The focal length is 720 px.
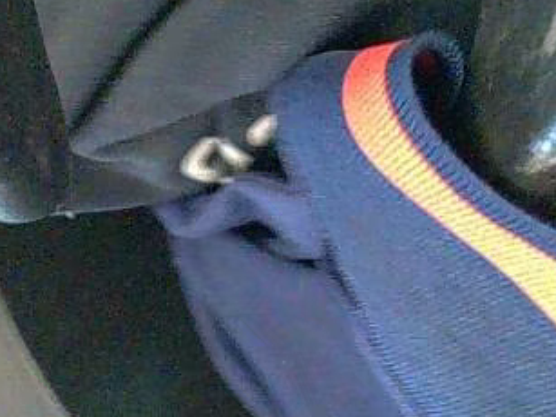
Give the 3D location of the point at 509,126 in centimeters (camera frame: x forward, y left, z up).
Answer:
(8.2, -2.5, 0.9)

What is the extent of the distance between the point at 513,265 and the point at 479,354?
0.022 metres

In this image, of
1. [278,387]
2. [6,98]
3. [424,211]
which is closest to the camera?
[6,98]

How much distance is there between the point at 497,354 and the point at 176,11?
7.2 cm

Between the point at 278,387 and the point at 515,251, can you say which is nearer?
the point at 515,251

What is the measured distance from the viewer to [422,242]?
95 mm

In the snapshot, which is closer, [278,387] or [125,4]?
[125,4]

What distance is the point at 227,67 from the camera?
11.8 centimetres

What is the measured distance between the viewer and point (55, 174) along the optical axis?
0.286 feet

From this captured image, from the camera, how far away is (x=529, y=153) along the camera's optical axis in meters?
0.081

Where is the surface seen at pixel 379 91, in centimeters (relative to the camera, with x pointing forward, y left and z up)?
(9.6, -1.3, 1.5)

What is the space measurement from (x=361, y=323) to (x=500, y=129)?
0.039 metres

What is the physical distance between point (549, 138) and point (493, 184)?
0.034ft

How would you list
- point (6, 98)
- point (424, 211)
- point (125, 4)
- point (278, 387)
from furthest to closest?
point (278, 387) → point (125, 4) → point (424, 211) → point (6, 98)

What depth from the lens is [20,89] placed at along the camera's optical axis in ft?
0.239

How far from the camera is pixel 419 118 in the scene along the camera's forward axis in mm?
92

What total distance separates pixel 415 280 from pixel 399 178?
0.014m

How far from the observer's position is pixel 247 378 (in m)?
0.252

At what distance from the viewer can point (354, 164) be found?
101 mm

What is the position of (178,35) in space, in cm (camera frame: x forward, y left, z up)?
(11.5, 1.6, 2.7)

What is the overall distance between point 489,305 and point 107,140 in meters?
0.069

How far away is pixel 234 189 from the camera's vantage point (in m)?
0.157
